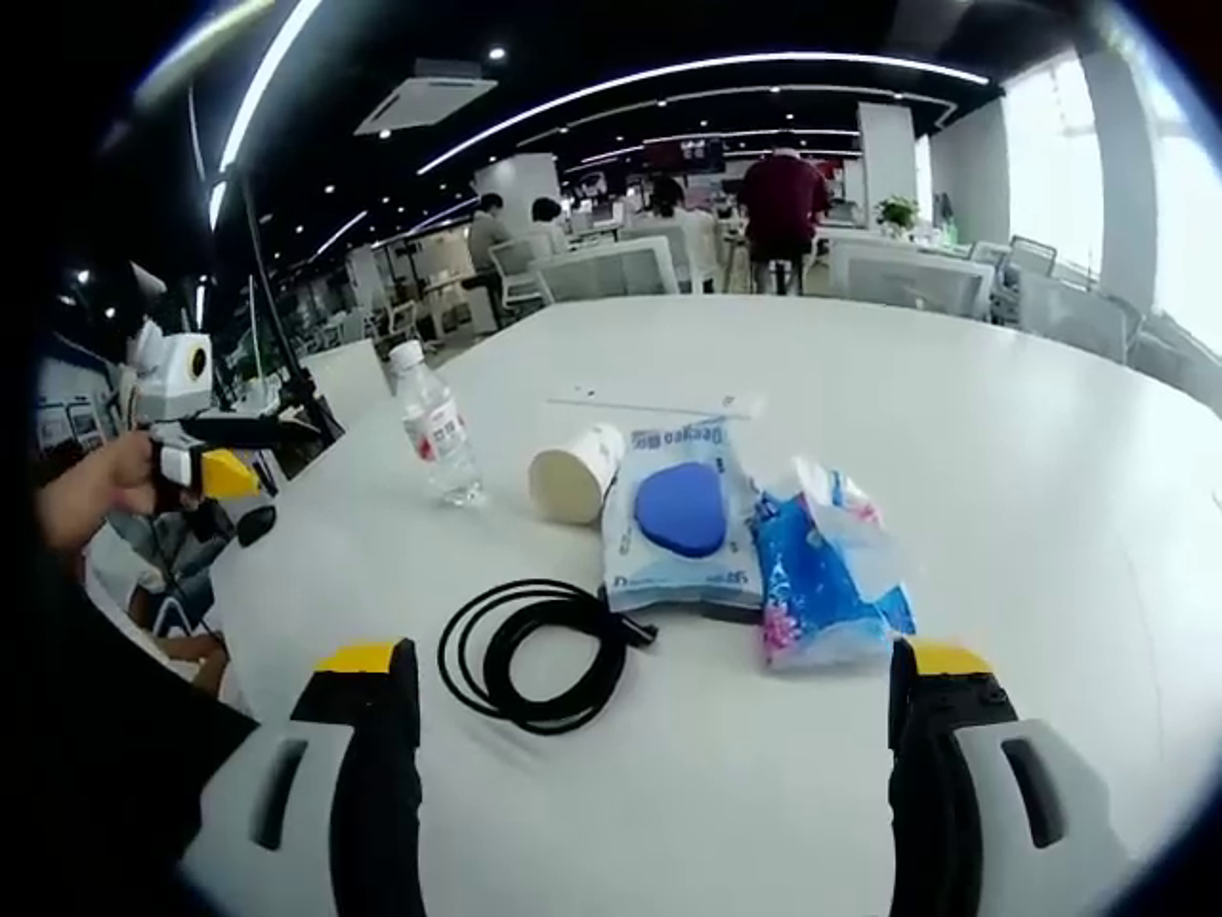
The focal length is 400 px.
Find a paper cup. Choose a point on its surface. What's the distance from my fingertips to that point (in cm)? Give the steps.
Where the fingertips would meet: pixel (678, 630), depth ≈ 12.8 cm
Paper cup: pixel (569, 476), depth ≈ 33.8 cm
Ahead = object depth - fingertip depth = 33.8 - 12.8 = 21.0 cm
Right of the fingertips ≈ -7.5 cm
Down from the fingertips ≈ -4.6 cm
Distance = √(ahead² + right² + down²) = √(21.0² + (-7.5)² + (-4.6)²) = 22.8 cm
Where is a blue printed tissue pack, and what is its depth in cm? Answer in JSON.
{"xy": [837, 610], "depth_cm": 19.8}
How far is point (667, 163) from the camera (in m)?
2.640
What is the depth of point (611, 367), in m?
0.662
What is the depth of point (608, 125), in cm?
417.7
